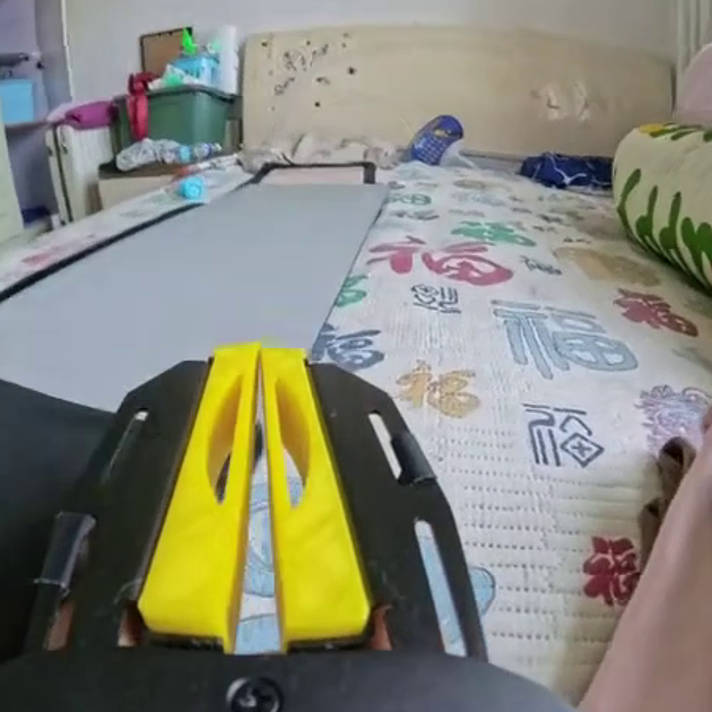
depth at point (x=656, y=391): 2.2 feet
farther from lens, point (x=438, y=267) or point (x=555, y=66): point (x=555, y=66)
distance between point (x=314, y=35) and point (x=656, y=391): 12.2 feet
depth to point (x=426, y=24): 9.8 feet
